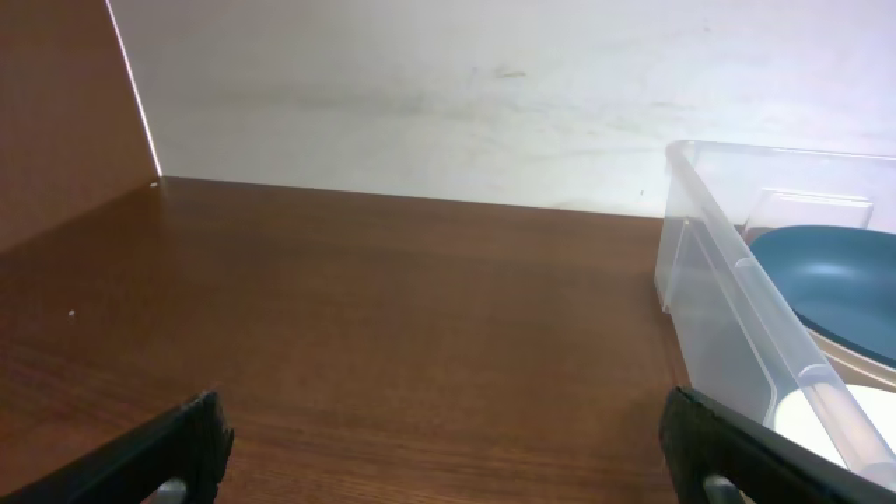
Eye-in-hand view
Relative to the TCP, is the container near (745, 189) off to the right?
Yep.
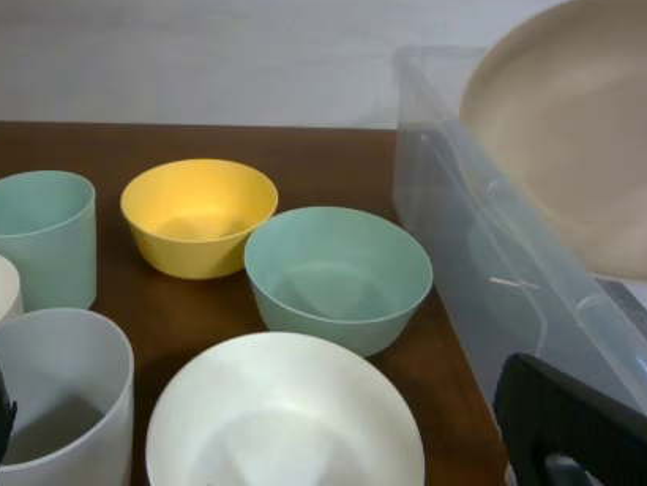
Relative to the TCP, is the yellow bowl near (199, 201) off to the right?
Nope.
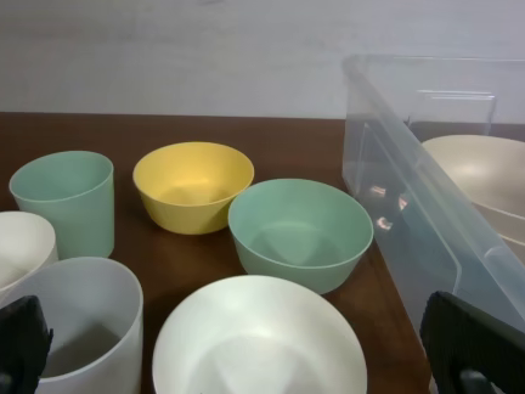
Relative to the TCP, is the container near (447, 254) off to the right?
Yep.
